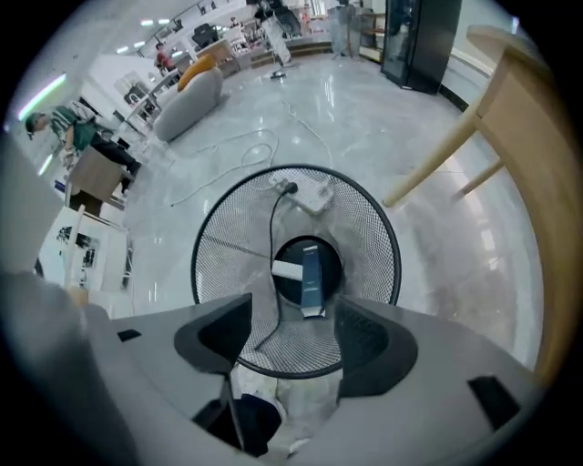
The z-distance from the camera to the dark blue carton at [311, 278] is 28.7 cm.
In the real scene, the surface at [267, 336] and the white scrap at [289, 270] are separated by 20.9 cm, point to point.
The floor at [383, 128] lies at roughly 47.7 cm from the camera.
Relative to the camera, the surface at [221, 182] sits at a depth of 56.9 cm.
